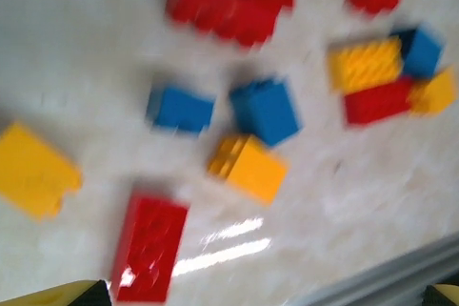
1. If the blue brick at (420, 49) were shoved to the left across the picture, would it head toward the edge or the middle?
the middle
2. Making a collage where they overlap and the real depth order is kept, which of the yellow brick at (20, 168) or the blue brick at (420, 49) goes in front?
the yellow brick
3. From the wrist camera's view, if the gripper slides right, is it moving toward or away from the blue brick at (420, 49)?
toward
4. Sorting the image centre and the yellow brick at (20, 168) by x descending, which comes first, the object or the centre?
the centre
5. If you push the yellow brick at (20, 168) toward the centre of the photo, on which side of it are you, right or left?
left
